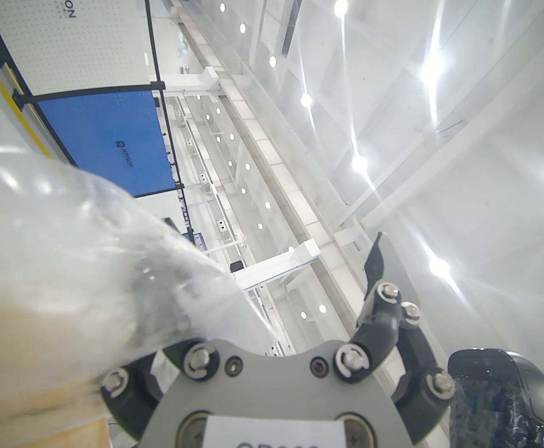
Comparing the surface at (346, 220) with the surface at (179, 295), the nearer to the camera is the surface at (179, 295).
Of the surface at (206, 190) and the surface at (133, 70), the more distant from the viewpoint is the surface at (206, 190).
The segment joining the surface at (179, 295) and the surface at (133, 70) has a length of 2.32 m.
